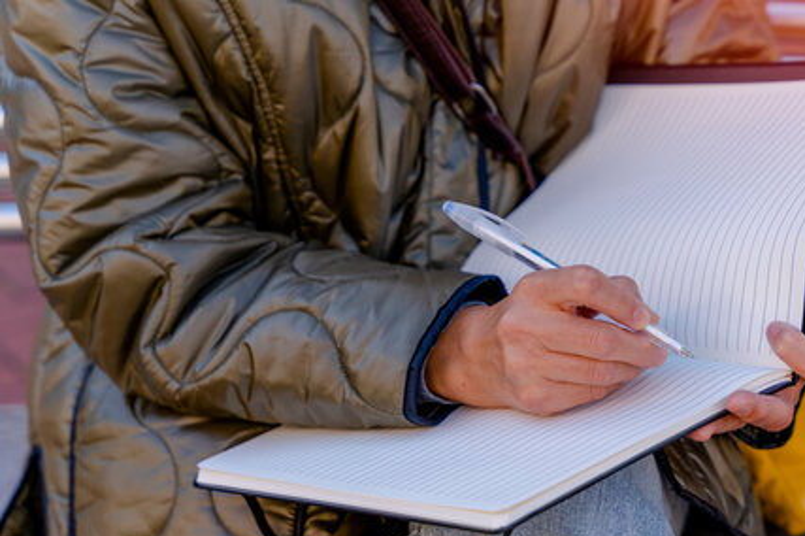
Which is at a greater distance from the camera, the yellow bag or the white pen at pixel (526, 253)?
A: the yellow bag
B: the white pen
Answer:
A
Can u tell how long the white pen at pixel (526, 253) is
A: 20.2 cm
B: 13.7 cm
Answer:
B
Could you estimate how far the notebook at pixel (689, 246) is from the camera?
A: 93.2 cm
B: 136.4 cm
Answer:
A
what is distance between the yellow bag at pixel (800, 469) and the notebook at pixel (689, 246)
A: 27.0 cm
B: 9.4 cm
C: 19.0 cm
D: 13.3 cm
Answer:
A
